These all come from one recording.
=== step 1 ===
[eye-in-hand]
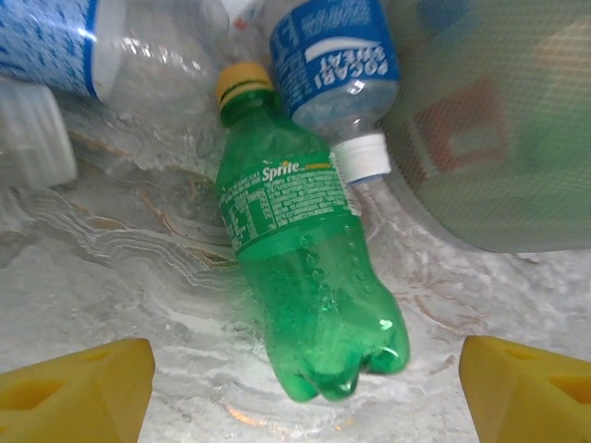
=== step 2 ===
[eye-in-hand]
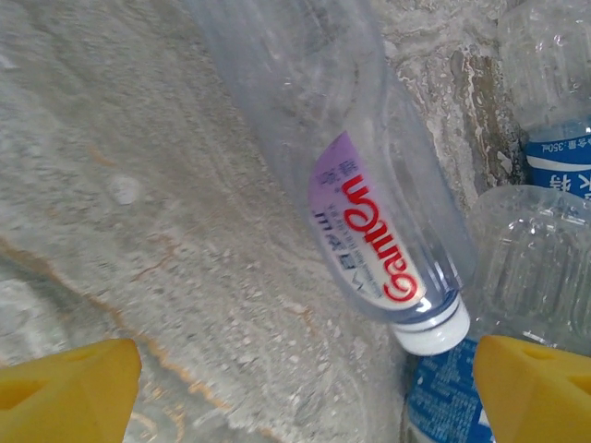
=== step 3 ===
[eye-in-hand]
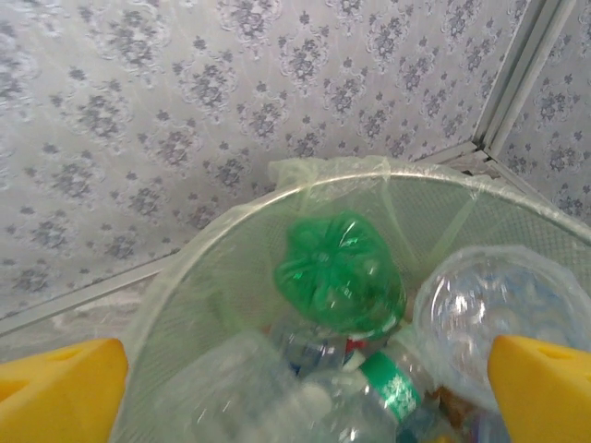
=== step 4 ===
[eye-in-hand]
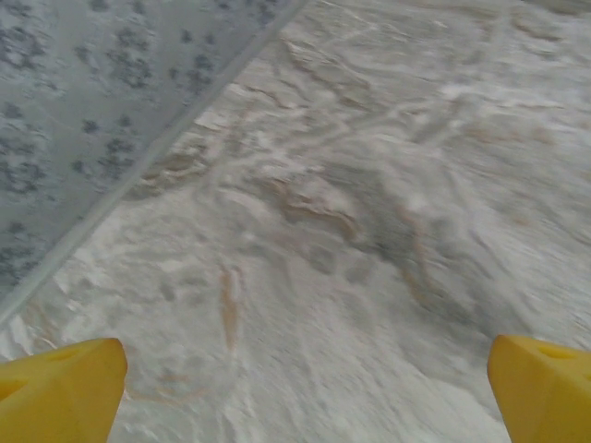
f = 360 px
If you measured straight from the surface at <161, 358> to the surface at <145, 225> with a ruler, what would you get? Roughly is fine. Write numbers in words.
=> ninety-one millimetres
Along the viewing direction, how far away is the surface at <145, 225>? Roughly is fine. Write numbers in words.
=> two hundred fifty millimetres
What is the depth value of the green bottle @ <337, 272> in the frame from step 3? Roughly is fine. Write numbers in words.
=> one hundred seventy-seven millimetres
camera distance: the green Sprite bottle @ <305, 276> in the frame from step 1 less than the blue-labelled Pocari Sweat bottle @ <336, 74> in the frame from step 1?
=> yep
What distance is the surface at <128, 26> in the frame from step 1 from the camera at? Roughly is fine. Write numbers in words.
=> one hundred thirty-six millimetres
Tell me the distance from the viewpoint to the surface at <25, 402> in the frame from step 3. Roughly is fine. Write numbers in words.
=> sixty-two millimetres
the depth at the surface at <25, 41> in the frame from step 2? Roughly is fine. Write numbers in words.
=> one hundred sixteen millimetres
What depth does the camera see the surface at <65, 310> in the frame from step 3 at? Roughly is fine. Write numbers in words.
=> four hundred eighty-three millimetres
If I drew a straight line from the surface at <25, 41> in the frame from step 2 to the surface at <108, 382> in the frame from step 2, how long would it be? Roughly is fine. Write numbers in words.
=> one hundred eleven millimetres
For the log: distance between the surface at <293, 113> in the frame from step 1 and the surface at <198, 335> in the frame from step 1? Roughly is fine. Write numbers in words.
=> one hundred twenty-three millimetres
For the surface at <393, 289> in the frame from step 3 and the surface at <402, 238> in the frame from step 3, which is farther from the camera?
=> the surface at <402, 238> in the frame from step 3
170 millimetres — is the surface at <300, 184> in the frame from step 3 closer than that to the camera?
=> nope
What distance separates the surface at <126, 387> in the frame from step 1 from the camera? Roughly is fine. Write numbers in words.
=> eighty-one millimetres
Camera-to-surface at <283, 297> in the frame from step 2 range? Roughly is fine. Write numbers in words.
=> one hundred fifty-eight millimetres
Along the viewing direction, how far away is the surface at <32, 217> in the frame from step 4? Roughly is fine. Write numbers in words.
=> two hundred seventy-one millimetres
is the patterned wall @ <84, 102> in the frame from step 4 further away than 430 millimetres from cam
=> nope
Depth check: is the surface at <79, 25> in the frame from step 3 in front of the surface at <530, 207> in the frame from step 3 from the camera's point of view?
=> nope
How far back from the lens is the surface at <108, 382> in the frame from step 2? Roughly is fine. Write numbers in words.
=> eighty millimetres
